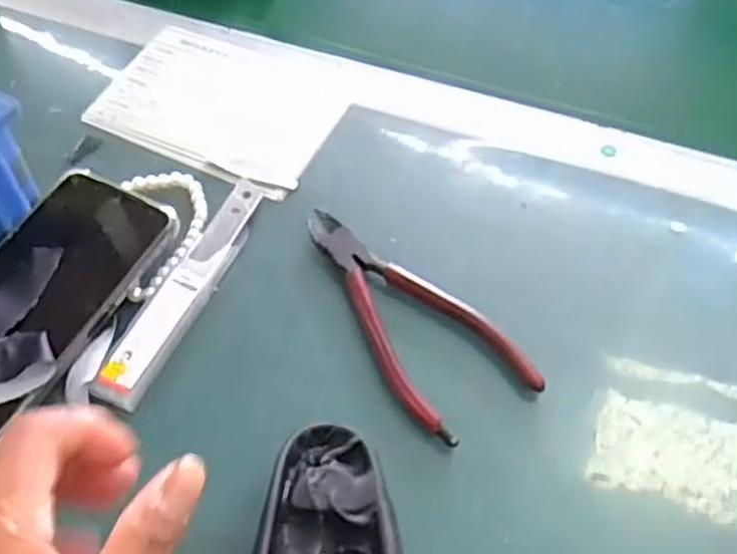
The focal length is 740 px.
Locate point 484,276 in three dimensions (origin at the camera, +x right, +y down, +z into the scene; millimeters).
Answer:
(67, 0, 423)

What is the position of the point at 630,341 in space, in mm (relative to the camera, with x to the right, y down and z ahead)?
(140, 35, 397)

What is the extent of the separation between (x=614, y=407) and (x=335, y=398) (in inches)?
5.59

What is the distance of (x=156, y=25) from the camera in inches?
21.46

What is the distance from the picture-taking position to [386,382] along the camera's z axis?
0.373 meters

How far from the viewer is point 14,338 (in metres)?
0.360

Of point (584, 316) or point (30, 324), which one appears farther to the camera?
point (584, 316)

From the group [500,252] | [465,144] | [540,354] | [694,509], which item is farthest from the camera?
[465,144]

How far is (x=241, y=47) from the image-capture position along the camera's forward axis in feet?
1.703

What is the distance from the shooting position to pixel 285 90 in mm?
497

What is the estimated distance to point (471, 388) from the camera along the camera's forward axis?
38.0 centimetres

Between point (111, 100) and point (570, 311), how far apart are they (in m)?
0.323

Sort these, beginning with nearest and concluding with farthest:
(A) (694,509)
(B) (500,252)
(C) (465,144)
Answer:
1. (A) (694,509)
2. (B) (500,252)
3. (C) (465,144)

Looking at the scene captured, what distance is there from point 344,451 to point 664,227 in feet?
0.799

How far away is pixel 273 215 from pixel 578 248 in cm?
18.0

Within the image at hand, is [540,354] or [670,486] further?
[540,354]

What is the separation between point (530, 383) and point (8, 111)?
0.301 m

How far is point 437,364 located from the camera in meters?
0.388

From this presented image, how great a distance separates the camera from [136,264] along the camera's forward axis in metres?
0.389

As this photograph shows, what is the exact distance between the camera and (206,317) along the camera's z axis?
398 mm

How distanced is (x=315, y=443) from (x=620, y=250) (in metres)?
0.218

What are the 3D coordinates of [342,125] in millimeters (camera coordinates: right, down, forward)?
(-17, -99, 483)

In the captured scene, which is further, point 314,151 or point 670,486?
point 314,151
